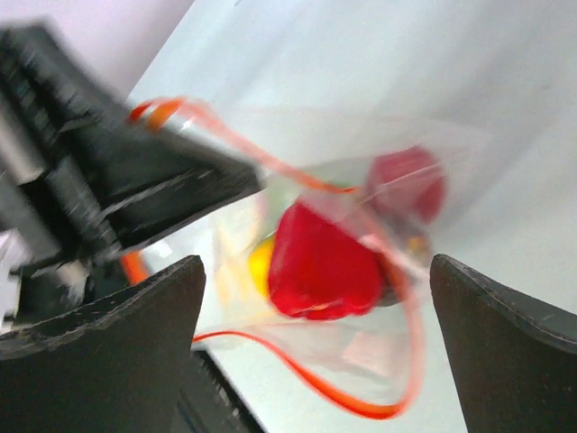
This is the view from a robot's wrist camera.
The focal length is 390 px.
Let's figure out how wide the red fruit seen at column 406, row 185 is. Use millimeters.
83 mm

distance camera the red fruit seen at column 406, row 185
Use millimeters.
406 mm

